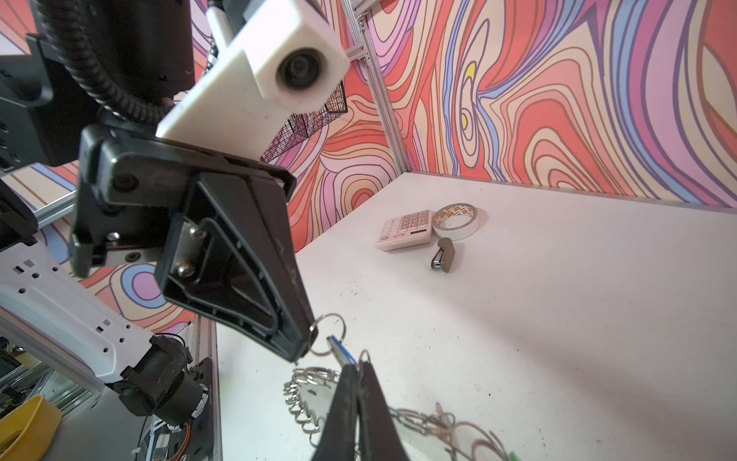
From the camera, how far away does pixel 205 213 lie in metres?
0.11

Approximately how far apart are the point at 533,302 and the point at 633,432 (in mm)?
144

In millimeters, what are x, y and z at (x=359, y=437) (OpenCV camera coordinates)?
(1, 51, 67)

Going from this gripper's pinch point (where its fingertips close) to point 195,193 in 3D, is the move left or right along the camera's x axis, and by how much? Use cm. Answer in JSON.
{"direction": "left", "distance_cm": 6.7}

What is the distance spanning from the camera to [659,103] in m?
0.37

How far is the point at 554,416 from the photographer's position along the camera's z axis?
0.26m

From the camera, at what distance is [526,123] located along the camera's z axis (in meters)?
0.53

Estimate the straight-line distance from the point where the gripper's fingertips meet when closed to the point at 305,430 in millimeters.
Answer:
326

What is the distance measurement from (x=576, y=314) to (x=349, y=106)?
711 mm

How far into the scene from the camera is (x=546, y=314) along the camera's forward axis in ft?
1.09

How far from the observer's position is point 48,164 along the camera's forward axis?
0.16 m

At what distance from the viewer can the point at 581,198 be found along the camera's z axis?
1.519 feet

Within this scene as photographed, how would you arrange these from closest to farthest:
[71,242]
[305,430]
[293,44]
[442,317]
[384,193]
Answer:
[293,44], [71,242], [305,430], [442,317], [384,193]

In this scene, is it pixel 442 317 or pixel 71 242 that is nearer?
pixel 71 242

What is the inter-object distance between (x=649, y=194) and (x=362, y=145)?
25.53 inches

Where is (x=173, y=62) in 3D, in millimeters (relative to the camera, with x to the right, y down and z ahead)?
(-103, -90, 148)

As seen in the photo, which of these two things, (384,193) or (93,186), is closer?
(93,186)

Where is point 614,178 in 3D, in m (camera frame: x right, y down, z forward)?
(0.456, -0.083, 0.450)

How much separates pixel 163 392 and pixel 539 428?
19.44 inches

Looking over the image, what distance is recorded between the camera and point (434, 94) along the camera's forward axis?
0.67 m

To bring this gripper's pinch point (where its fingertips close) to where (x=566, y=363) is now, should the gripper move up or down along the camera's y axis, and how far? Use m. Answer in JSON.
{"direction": "down", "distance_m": 0.088}

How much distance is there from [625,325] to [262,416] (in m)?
0.48

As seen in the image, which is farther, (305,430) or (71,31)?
(305,430)

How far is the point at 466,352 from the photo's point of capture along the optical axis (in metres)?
0.34

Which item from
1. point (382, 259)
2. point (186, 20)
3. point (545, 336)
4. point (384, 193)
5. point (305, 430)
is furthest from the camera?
point (384, 193)

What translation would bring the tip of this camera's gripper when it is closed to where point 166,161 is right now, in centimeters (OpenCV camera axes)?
(-7.2, -7.5, 0.6)

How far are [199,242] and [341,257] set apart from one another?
0.52 metres
